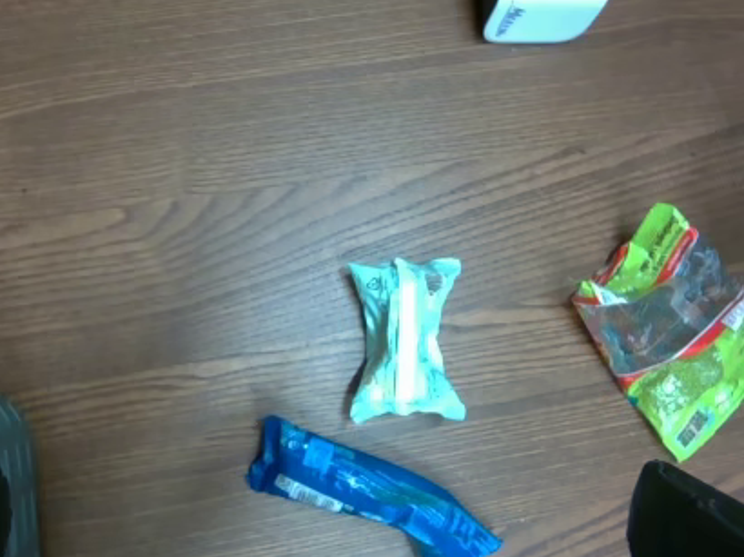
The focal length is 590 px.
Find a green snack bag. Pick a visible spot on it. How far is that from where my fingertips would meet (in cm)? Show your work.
Where the fingertips would meet: pixel (305, 492), depth ~ 9.5 cm
Green snack bag: pixel (690, 343), depth ~ 44.2 cm
Forward = object depth - fingertip depth = 44.2 - 9.5 = 34.7 cm
Right of the fingertips ~ 28.8 cm
Down from the fingertips ~ 1.1 cm
Total distance = sqrt(forward**2 + right**2 + down**2) = sqrt(34.7**2 + 28.8**2 + 1.1**2) = 45.1 cm
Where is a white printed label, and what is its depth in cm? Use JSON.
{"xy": [305, 494], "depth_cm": 40.1}
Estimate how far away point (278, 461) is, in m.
0.41
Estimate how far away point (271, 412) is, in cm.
43.8
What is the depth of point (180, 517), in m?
0.42
